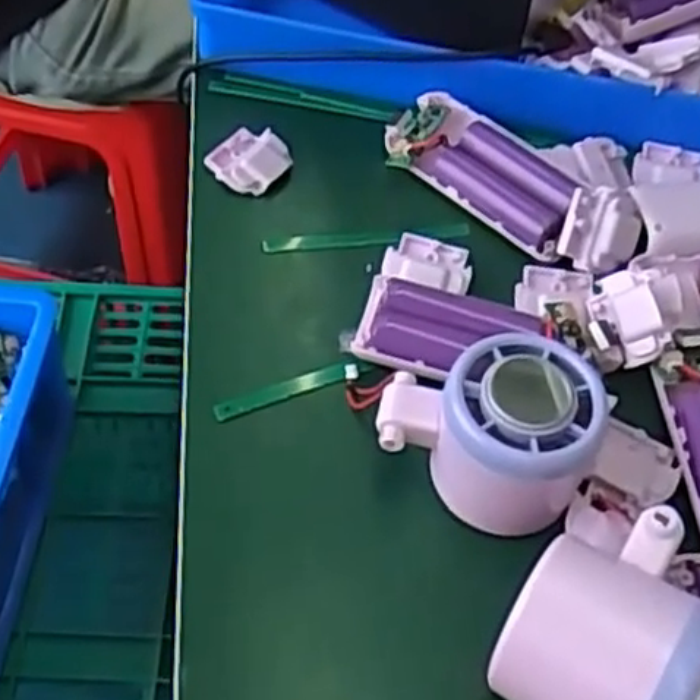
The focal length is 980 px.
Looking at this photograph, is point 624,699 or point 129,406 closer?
point 624,699

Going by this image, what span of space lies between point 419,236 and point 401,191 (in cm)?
3.3

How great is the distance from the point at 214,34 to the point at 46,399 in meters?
0.344

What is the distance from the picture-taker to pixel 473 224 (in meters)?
0.457

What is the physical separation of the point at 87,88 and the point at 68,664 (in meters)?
0.461

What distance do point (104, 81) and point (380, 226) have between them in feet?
1.512

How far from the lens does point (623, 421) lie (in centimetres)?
39.5

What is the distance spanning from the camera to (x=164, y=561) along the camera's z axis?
0.717 meters

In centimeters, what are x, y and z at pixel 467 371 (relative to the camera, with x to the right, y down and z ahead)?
(4.1, 0.7, 34.8)

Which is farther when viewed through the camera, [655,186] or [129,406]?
[129,406]

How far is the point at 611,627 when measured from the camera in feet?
0.947

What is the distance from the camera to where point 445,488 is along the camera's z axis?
1.218 ft

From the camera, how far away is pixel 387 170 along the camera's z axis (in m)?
0.469

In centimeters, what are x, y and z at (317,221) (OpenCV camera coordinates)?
(-1.6, -6.0, 45.0)

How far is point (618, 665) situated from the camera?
0.286 m

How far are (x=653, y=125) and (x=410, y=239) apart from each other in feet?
0.463

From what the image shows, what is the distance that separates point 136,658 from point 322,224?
0.375 metres

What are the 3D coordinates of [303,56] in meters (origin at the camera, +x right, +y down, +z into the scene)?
(-0.024, -0.149, 0.486)

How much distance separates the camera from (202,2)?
0.483 m

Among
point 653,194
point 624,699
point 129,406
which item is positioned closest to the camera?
point 624,699

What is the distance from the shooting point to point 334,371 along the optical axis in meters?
0.403

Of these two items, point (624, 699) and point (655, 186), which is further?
point (655, 186)

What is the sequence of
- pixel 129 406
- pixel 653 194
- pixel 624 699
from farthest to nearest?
pixel 129 406 → pixel 653 194 → pixel 624 699
